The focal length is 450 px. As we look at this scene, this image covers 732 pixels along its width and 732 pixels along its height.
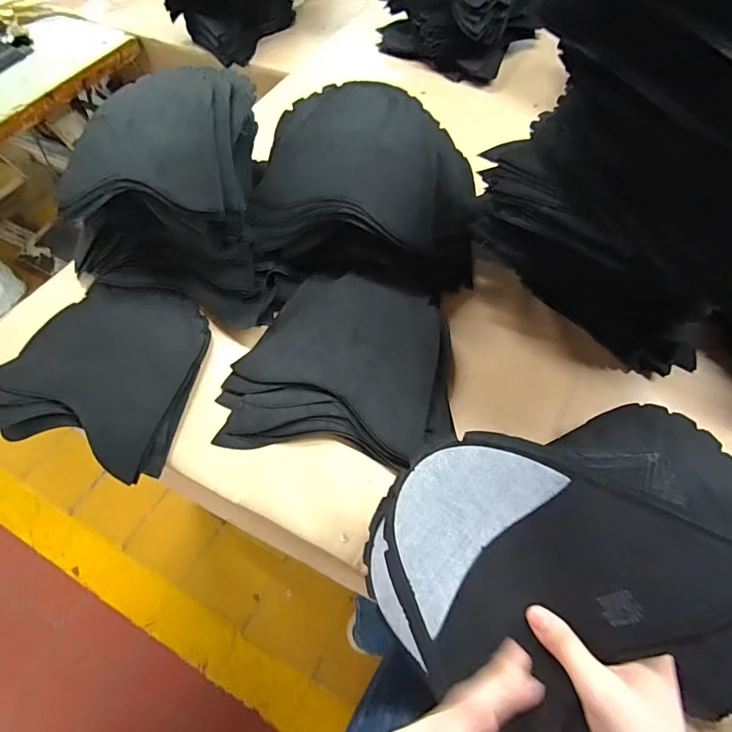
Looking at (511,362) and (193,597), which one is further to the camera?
(193,597)

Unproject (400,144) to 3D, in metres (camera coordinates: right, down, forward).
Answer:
(0.044, -0.285, 0.576)

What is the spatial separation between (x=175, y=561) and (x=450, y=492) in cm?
101.9

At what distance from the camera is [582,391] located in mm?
548

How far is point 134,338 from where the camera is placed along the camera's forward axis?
1.986 ft

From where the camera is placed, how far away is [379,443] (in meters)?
0.510

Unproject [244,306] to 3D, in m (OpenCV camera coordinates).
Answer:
(-0.166, -0.082, 0.614)

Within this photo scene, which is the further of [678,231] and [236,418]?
[236,418]

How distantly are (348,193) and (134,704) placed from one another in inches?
46.76

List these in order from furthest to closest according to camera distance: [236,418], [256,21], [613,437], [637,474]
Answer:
[256,21]
[236,418]
[613,437]
[637,474]

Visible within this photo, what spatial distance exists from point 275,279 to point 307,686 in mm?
935

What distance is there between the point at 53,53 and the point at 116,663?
147.4 centimetres

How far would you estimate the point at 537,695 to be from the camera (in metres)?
0.262

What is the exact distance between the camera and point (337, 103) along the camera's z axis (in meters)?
0.594

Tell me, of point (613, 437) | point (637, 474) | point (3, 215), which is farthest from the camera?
point (3, 215)

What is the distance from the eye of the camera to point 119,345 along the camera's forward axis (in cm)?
60.0

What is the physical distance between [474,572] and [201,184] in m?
0.518

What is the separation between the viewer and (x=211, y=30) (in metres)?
1.004

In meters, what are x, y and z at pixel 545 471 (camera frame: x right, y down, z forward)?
(0.129, 0.075, 0.321)

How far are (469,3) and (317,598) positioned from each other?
4.251 ft

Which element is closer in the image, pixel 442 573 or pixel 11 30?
pixel 442 573

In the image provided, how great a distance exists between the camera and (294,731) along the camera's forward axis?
97.9 cm

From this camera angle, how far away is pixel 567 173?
464mm
